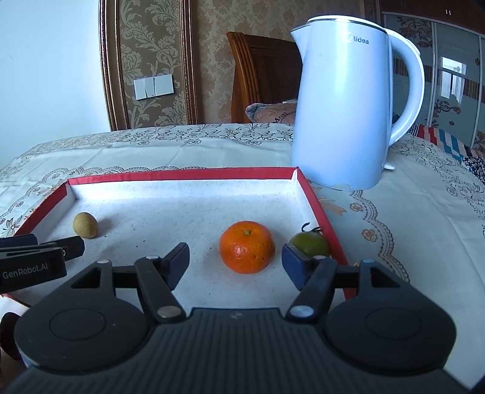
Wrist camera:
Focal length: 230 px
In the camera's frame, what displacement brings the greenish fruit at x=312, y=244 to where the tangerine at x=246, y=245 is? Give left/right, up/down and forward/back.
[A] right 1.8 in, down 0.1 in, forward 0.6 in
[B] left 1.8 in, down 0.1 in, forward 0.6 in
B
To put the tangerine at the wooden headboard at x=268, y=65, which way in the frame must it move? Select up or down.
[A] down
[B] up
B
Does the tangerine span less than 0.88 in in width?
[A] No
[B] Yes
A
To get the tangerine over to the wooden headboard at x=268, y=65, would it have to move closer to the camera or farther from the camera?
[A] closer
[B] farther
B
